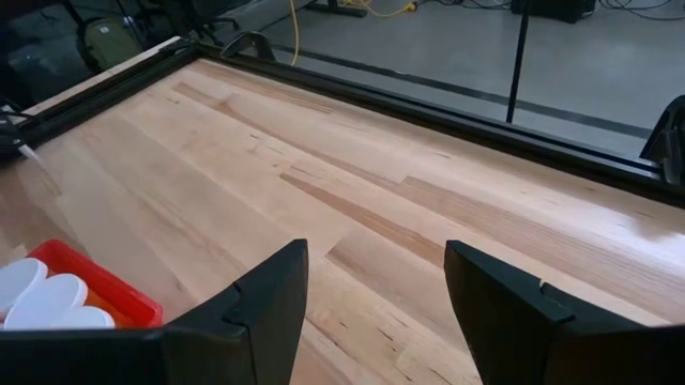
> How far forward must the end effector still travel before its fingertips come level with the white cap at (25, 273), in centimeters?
I'd say 10.8 centimeters.
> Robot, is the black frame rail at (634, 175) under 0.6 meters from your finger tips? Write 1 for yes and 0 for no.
1
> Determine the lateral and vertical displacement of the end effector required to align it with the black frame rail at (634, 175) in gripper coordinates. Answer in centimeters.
Move the gripper 21.0 centimeters right and 2.5 centimeters down.
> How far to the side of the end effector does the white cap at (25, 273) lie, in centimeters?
Looks like 23.6 centimeters left.
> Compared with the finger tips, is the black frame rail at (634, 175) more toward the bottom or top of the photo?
The black frame rail at (634, 175) is nearer the top of the photo than the finger tips.
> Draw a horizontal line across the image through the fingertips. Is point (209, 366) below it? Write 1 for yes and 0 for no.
1.
